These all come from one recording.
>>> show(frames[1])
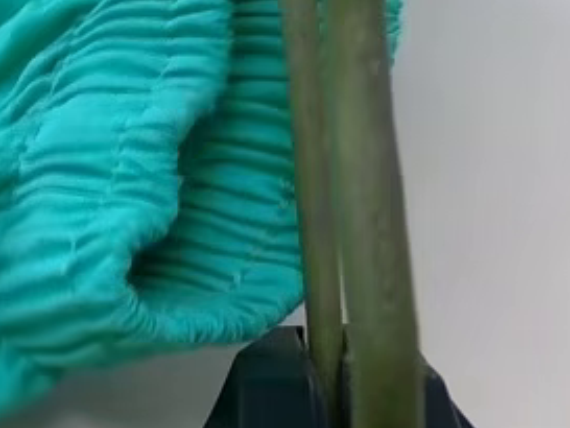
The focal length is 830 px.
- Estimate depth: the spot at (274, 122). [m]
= 0.095
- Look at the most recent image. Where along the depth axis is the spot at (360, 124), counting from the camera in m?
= 0.061
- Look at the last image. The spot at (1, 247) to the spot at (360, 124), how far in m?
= 0.047
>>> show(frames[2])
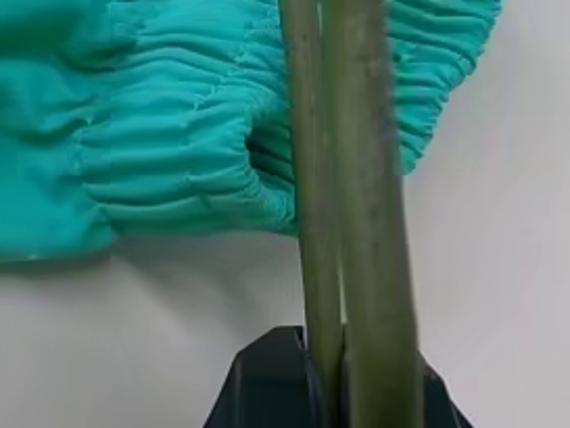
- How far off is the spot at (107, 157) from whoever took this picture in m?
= 0.101
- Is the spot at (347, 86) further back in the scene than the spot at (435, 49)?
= nope
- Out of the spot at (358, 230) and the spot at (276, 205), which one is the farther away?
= spot at (276, 205)
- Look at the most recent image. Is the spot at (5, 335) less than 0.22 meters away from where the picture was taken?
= yep
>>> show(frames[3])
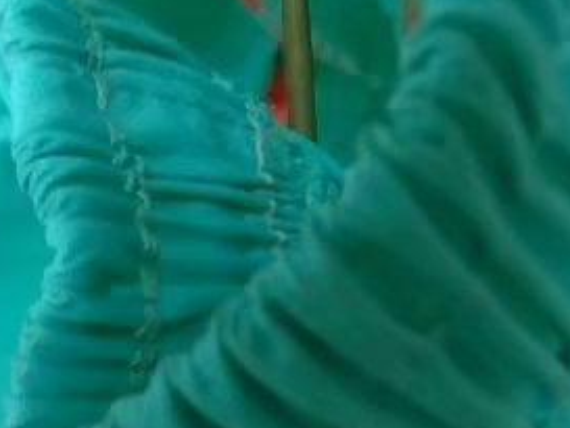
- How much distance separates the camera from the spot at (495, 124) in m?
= 0.055
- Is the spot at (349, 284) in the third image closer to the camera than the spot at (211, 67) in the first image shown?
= yep
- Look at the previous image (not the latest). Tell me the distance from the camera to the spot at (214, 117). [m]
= 0.099
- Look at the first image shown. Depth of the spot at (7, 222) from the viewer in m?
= 0.090
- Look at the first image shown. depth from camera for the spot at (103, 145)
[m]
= 0.091
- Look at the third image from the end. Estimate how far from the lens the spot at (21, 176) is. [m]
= 0.092
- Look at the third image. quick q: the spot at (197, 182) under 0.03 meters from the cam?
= nope
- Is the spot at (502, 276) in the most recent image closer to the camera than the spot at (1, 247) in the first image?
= yep
